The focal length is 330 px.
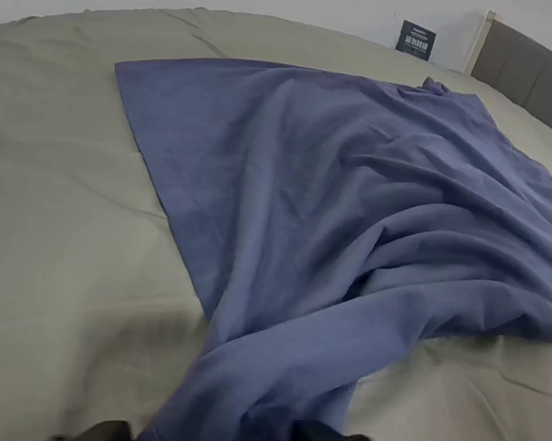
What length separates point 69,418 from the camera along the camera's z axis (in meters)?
0.091

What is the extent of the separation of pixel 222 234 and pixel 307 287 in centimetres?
5.4

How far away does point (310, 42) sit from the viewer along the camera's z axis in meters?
0.648

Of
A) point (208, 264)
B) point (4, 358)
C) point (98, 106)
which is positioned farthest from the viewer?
point (98, 106)

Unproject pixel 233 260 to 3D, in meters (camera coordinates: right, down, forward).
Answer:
(-0.021, 0.020, 0.163)

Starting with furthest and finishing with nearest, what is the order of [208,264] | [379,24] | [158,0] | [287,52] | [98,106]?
[379,24] > [158,0] > [287,52] > [98,106] > [208,264]

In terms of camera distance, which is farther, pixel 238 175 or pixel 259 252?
pixel 238 175

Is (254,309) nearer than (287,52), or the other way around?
(254,309)

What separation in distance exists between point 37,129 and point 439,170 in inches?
14.10

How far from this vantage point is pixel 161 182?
0.195 metres

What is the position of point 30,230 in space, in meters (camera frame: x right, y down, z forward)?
(-0.134, 0.000, 0.146)

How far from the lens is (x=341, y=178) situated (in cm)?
24.2

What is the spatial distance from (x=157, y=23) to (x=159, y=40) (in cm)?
17.6

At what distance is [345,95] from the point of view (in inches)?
15.17

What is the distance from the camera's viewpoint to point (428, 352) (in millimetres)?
159

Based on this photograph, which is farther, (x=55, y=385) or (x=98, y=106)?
(x=98, y=106)

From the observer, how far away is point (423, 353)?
158mm

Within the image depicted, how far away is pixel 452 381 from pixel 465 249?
100 mm

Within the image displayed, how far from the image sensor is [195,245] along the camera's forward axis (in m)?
0.167

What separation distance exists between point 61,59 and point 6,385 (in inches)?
16.59

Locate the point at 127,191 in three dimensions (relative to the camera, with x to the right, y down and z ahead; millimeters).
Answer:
(-89, -20, 184)

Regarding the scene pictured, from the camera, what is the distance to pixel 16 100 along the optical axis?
0.816 feet

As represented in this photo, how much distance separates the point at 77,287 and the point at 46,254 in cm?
2.9
